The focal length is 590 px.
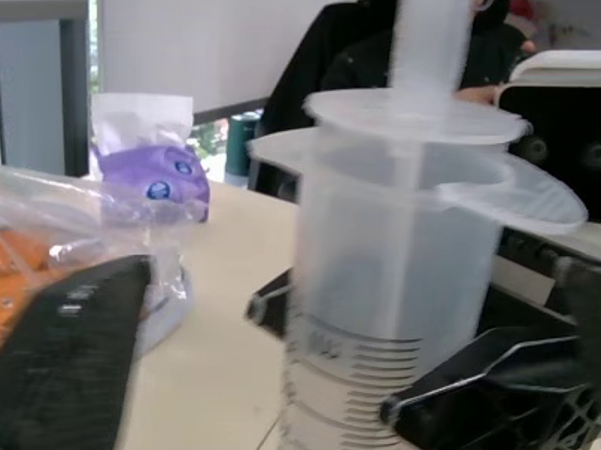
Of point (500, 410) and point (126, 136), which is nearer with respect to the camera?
point (500, 410)

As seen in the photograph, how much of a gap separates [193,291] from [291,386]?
0.373 m

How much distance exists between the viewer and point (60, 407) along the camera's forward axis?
6.5 cm

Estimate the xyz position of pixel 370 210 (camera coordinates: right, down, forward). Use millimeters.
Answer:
(13, -3, 113)

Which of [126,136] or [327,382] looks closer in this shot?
[327,382]

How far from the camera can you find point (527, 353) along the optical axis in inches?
4.57

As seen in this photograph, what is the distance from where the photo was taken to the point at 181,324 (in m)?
0.475

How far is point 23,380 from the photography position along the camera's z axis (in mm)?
60

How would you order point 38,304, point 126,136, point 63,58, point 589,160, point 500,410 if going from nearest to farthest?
point 38,304 < point 500,410 < point 589,160 < point 126,136 < point 63,58

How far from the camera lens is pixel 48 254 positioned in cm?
42.3

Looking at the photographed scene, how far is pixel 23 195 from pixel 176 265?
12.7 cm

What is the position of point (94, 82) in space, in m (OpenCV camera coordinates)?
(-0.337, -0.233, 0.964)

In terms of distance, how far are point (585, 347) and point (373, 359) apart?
4.5cm

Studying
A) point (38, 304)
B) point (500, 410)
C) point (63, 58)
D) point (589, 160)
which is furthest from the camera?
point (63, 58)

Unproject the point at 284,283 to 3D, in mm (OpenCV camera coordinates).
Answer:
(-4, 16, 156)

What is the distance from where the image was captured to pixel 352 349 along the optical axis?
127mm

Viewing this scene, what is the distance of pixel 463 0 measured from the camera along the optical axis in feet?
0.385

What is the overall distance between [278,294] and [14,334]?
0.090 meters

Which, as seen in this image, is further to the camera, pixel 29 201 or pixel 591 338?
pixel 29 201

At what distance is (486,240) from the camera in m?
0.123

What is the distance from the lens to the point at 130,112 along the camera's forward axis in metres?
0.629

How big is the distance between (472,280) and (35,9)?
33.96 inches
